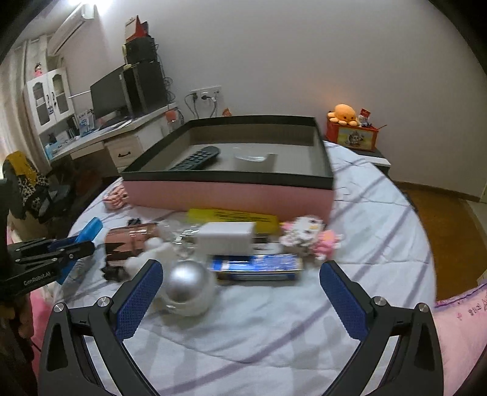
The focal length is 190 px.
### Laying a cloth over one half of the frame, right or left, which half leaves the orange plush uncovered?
left

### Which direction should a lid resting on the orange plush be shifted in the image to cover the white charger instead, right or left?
left

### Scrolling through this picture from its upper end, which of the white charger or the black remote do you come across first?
the black remote

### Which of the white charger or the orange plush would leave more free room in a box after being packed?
the white charger

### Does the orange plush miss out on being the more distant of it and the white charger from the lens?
no

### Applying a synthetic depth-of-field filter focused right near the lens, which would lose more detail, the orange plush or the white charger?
the orange plush

